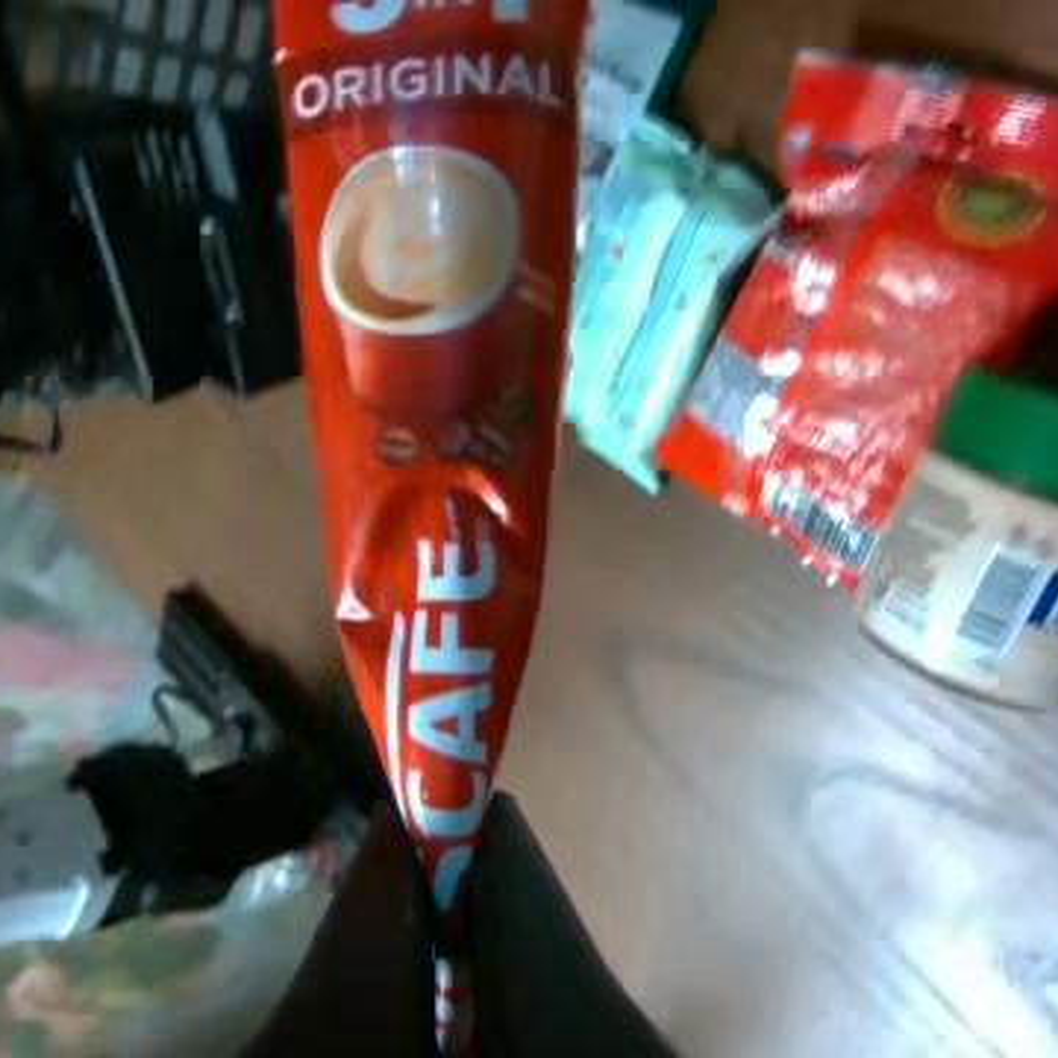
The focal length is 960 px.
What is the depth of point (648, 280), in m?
0.374
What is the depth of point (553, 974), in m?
0.061
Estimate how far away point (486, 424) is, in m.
0.079
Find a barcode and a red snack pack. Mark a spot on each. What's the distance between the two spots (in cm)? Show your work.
Barcode: at (1000, 603), depth ≈ 25.5 cm
Red snack pack: at (974, 186), depth ≈ 28.8 cm
Gap in the image plane ≈ 12.5 cm
Depth gap = 28.8 - 25.5 = 3.3 cm
Distance = √(gap in the image plane² + depth gap²) = √(12.5² + 3.3²) = 12.9 cm
